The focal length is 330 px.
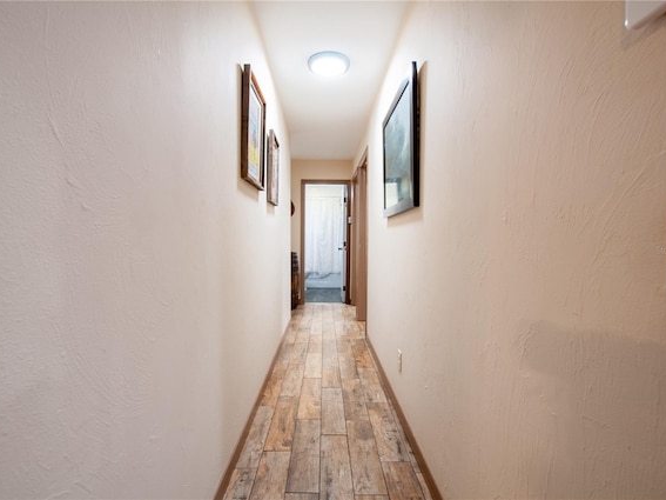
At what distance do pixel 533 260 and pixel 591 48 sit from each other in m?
0.41

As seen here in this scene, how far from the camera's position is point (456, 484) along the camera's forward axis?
117cm

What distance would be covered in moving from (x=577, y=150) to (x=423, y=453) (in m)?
1.42

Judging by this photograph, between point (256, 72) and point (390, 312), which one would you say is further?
point (390, 312)

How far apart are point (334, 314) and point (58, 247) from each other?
427cm

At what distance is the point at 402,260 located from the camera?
197 cm

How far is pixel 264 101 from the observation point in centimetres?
209

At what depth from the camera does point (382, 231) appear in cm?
264

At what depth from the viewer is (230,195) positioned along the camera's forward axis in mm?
1441

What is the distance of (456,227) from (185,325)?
96 cm

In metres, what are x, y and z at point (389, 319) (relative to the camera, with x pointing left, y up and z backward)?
(-0.40, -0.49, -2.34)

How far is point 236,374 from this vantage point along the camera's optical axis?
155 cm

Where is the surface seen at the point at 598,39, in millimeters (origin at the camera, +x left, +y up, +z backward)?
(-455, 361, -577)

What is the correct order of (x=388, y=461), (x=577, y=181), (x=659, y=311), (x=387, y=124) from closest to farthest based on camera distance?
(x=659, y=311), (x=577, y=181), (x=388, y=461), (x=387, y=124)

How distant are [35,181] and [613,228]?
0.89 meters

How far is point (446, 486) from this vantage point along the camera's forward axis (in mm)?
1246

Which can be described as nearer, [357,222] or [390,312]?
[390,312]

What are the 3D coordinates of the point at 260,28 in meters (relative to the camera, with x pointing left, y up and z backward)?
(0.45, 1.35, -1.98)

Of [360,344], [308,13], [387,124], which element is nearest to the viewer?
[308,13]

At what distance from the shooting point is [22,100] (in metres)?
0.43

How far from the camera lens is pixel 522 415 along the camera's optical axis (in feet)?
2.64

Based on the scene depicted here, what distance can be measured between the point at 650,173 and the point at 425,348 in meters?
1.17

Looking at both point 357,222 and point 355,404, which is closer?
point 355,404
